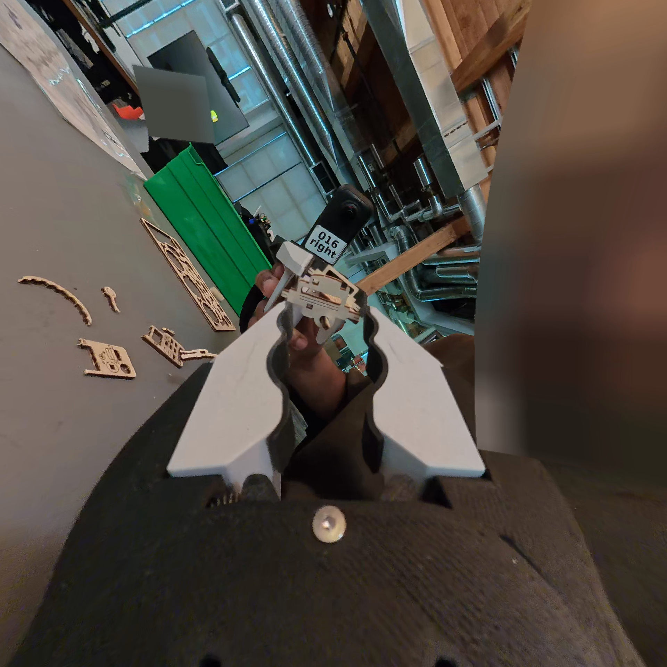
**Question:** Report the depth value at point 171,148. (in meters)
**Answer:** 2.664 m

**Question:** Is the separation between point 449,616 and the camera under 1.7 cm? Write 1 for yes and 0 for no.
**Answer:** 0

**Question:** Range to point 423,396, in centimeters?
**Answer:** 8.2 cm

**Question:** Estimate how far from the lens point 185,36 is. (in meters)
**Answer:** 4.165 m

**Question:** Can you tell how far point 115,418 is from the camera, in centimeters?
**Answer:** 14.2 cm

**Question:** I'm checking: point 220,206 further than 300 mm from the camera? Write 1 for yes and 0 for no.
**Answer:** 1

